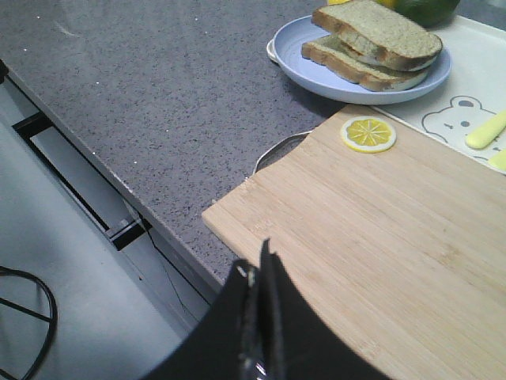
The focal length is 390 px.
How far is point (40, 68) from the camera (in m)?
0.592
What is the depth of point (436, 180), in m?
0.380
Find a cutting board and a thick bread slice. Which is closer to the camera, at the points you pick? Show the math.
Cutting board: pixel (389, 239), depth ≈ 33.9 cm
Thick bread slice: pixel (326, 51), depth ≈ 50.2 cm
Comparison: 33.9 < 50.2
Closer to the camera: cutting board
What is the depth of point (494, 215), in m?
0.349
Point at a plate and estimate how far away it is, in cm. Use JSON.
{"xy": [299, 66], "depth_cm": 51.1}
